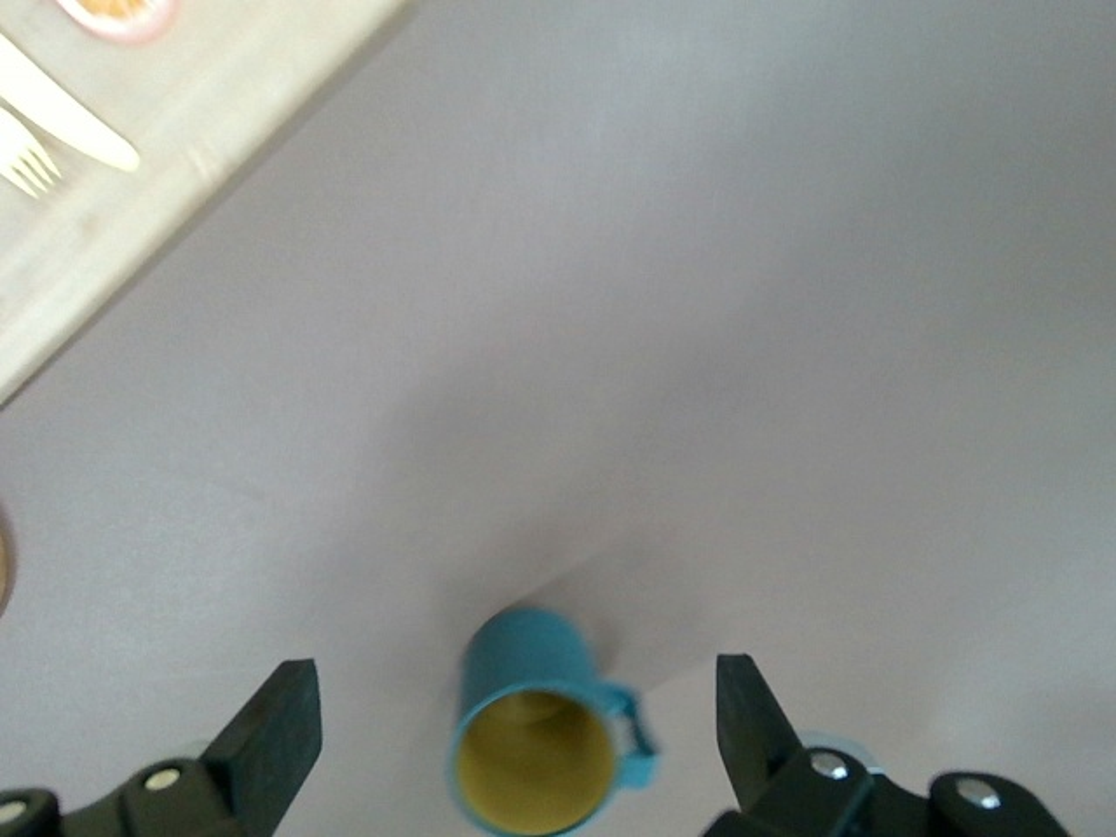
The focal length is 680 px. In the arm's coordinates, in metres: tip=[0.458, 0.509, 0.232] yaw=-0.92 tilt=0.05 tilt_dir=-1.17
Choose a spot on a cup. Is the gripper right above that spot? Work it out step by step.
Cup: pixel (510, 785)
Spot straight below the gripper: (522, 474)
Error right in the image ≈ -0.009 m
Error up in the image ≈ -0.149 m
Image right, in the arm's axes = (cos(yaw), sin(yaw)) = (cos(-0.92), sin(-0.92)) = (0.606, -0.796)
Image up, in the arm's axes = (-sin(yaw), cos(yaw)) = (0.796, 0.606)
Move = error right × image right + error up × image up = -0.009 × (0.606, -0.796) + (-0.149) × (0.796, 0.606) = (-0.124, -0.083) m
Goal = tip + move = (0.458, 0.509) + (-0.124, -0.083) = (0.334, 0.426) m
Length of the move = √((-0.124)² + (-0.083)²) = 0.149 m
Lined up (within 0.02 m)? 0.149 ≥ 0.02, so no
